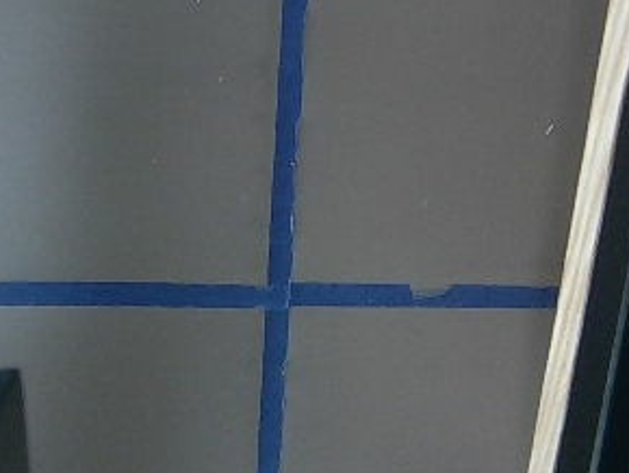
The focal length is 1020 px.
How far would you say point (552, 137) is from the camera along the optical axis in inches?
15.88

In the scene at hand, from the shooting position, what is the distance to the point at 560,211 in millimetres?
412

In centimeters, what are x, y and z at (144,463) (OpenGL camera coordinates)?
(-6.8, -9.0, -41.2)

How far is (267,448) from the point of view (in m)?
0.419

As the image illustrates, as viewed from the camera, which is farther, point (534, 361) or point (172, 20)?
point (534, 361)

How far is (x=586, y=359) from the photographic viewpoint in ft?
0.501

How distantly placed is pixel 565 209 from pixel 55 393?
0.703 feet

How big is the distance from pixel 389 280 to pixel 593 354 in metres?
0.258

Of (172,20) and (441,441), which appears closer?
(172,20)

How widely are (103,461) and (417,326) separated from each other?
0.448 feet

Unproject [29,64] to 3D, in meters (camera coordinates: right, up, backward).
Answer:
(-0.105, 0.063, -0.365)

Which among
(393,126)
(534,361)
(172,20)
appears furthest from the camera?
(534,361)

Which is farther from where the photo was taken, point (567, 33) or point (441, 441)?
point (441, 441)

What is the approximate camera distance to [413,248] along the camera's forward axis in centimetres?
40.7

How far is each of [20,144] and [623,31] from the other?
217 mm

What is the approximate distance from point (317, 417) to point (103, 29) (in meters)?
0.177

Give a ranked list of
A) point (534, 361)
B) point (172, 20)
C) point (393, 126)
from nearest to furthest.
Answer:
point (172, 20)
point (393, 126)
point (534, 361)

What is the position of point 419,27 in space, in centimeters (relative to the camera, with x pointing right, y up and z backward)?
(4.0, 8.0, -38.4)

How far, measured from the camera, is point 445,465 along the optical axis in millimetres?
434

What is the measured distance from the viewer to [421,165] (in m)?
0.398

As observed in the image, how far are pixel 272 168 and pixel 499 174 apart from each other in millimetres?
90

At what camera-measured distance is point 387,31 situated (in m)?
0.382

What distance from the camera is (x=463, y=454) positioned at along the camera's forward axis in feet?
1.422
